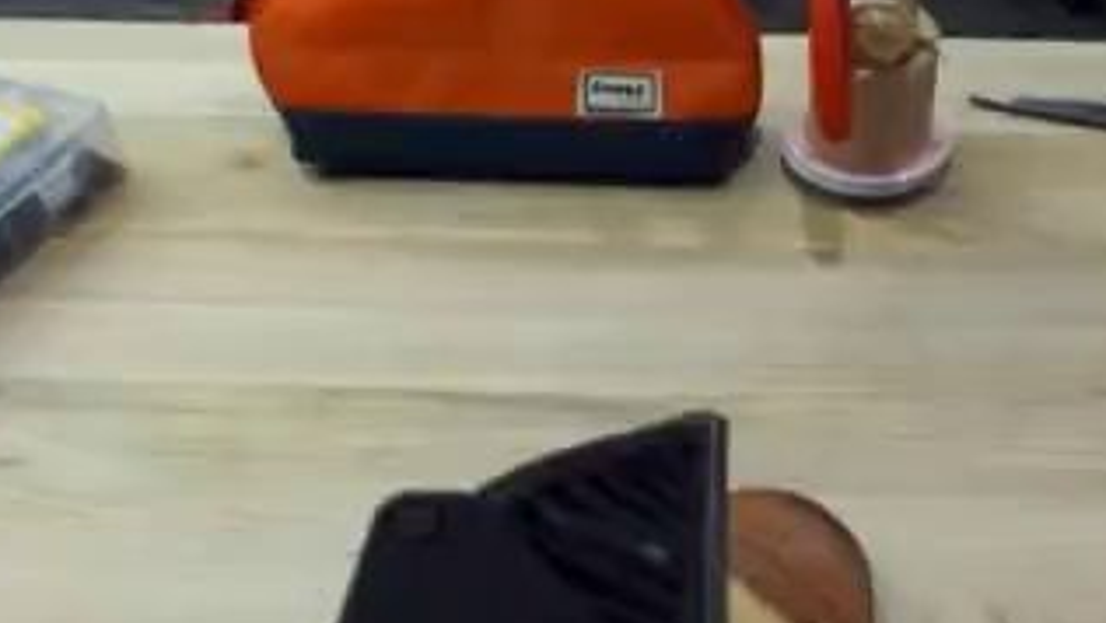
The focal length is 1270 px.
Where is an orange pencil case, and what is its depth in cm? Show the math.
Location: (509, 54)
Edges: (249, 54), (760, 64)
Apparent size = sqrt((760 - 249)^2 + (64 - 54)^2) = 511 px
True size: about 23.4 cm
Depth = focal length * true size / apparent size = 1270 * 23.4 / 511 = 58.2 cm
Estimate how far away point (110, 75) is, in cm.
67.4
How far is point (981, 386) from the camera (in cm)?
51.3
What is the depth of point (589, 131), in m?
0.589
